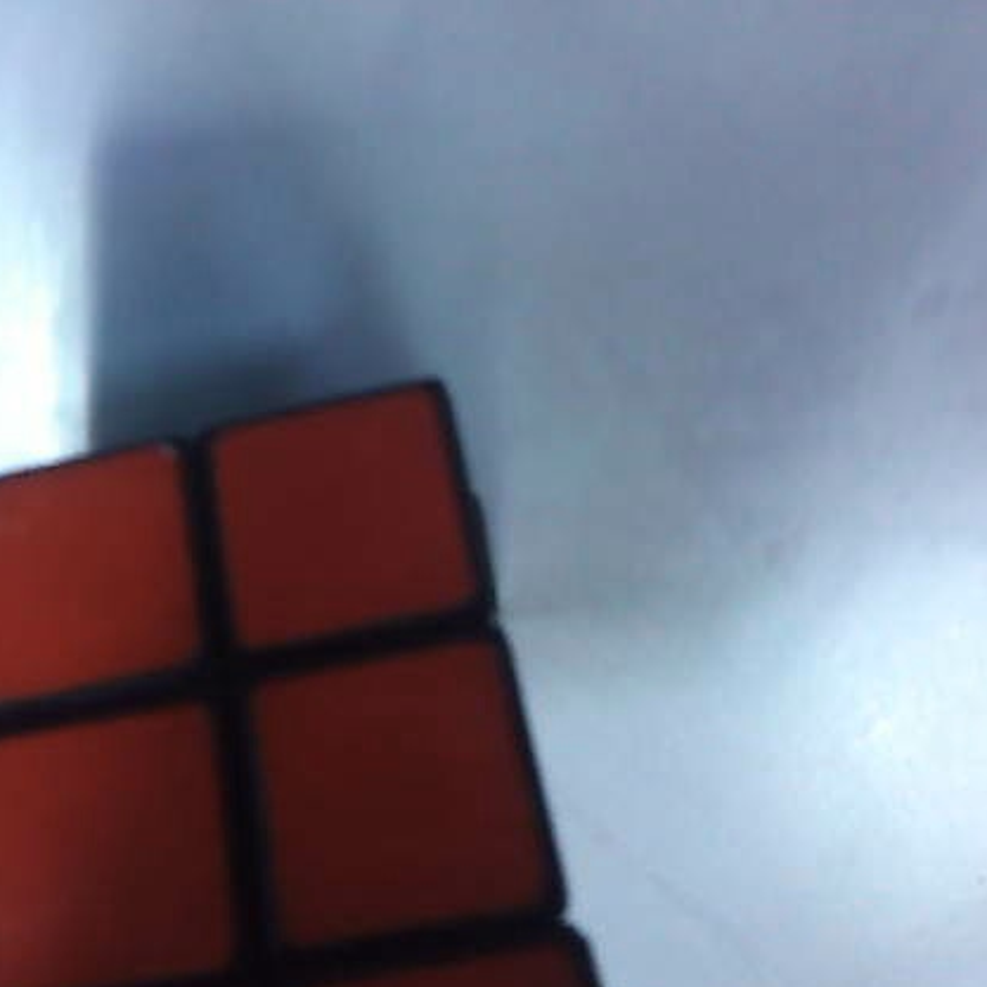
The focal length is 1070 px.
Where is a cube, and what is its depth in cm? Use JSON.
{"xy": [342, 505], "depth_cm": 8.1}
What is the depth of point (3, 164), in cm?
10.9
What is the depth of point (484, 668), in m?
0.08
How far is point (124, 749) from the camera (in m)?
0.08
